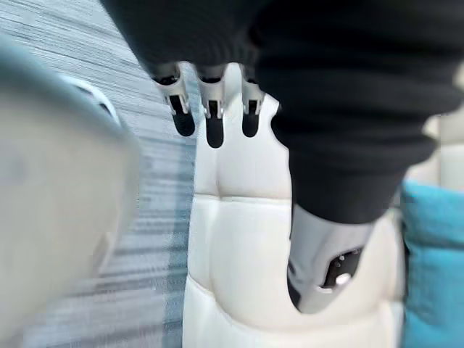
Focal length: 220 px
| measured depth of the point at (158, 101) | 0.63 meters |
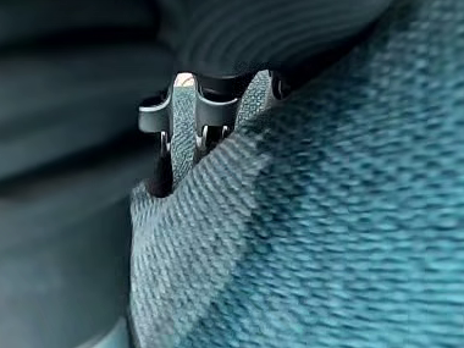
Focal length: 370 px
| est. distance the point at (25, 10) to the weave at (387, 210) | 0.06 meters |
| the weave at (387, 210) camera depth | 0.07 meters |
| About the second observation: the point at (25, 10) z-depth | 0.04 meters |
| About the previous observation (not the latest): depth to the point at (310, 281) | 0.08 meters |
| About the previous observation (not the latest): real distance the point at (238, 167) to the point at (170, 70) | 0.29 meters |
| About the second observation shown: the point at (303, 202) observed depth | 0.08 meters |
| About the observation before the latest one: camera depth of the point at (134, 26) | 0.07 meters |
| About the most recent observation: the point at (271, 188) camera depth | 0.08 meters |
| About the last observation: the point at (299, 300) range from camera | 0.07 meters |
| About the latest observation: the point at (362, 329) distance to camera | 0.07 meters |
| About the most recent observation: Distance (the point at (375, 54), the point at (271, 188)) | 0.03 meters |
